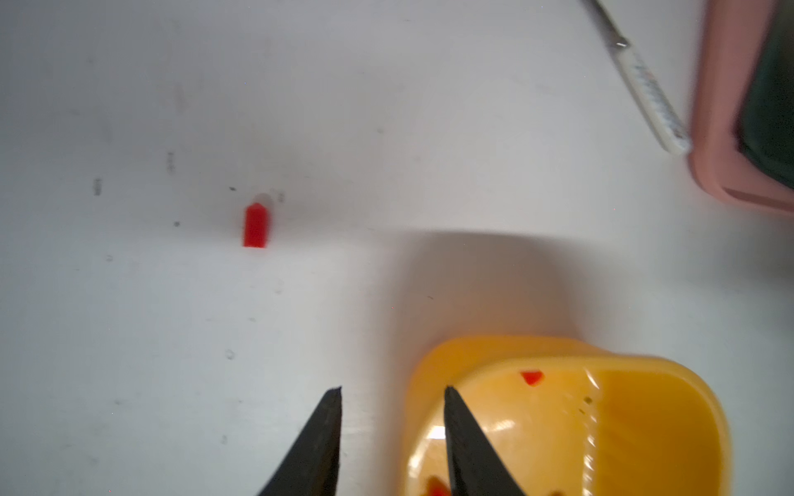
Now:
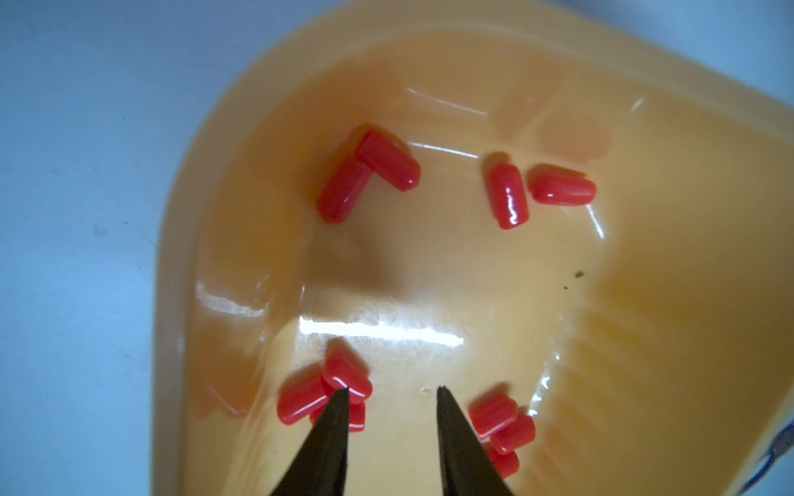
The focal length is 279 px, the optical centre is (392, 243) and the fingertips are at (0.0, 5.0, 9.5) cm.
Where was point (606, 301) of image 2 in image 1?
[609, 416]
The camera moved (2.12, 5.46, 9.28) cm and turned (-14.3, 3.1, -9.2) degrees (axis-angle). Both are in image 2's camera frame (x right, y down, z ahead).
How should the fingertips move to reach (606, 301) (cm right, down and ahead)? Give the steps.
Same point in image 1: (609, 416)
Lens distortion: small
Without the rotation = (609, 416) rotated by (14.3, -3.1, 9.2) degrees = (542, 352)
Parallax in x = 542 - 606 = -64 px
Pixels from centre = 542 - 392 = 150 px
Depth = (focal length * move right - pixels from centre * move ahead) / parallax = (279 * 2.12 - 150 * 9.28) / (-64) = (591.48 - 1392) / (-64) = -800.52 / (-64) = 12.5 cm
Right of the camera = (x - centre x) * depth / focal length = (606 - 392) * 12.5 / 279 = 9.6 cm
Down from the camera = (y - centre y) * depth / focal length = (301 - 243) * 12.5 / 279 = 2.6 cm
From the fingertips = (right, down, depth) - fingertips = (9.6, 2.6, 12.5) - (0.0, 5.0, 9.5) = (9.6, -2.4, 3.0) cm
Between the fingers? no
